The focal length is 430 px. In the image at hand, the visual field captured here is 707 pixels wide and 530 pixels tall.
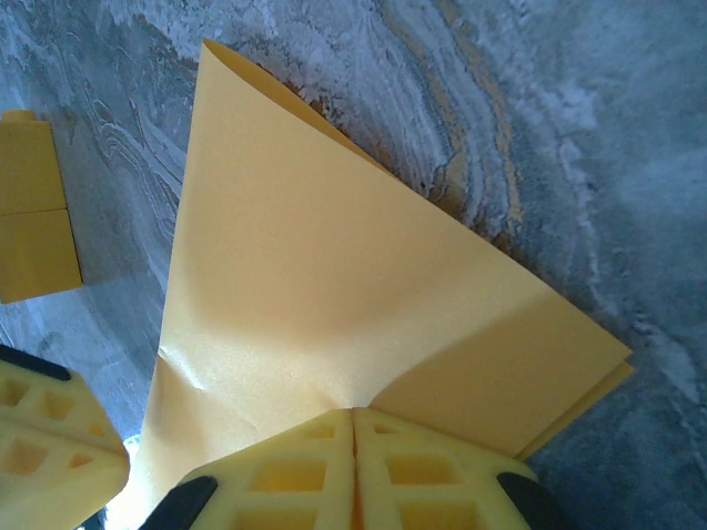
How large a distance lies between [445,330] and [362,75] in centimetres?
4.5

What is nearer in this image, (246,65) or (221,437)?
(246,65)

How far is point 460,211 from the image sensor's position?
66 mm

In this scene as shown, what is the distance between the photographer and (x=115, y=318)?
18.9 cm

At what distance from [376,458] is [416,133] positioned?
5.2cm

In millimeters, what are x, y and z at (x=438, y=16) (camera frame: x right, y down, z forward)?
(12, -36, 61)

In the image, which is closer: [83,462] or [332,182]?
[332,182]

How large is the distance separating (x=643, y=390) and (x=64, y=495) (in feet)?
0.489

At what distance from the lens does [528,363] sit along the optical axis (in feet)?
0.207

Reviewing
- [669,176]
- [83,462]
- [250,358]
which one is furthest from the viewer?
[83,462]

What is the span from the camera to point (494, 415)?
2.72 inches

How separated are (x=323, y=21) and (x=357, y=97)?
1.5 centimetres

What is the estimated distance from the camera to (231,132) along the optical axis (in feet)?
0.308

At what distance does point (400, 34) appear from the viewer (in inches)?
2.61

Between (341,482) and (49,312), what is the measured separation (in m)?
0.290

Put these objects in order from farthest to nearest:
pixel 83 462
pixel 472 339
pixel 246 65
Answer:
pixel 83 462, pixel 246 65, pixel 472 339

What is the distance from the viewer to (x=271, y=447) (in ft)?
0.239

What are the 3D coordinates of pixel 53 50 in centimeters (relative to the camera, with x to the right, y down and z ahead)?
(-11.6, -8.3, 16.7)

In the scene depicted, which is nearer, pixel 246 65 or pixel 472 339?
pixel 472 339

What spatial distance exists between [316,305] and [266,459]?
0.032 meters

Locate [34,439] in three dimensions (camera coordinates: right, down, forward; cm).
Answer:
(-9.4, 5.2, 12.7)

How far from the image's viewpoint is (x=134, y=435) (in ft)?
0.692

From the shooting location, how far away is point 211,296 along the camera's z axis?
0.379 feet
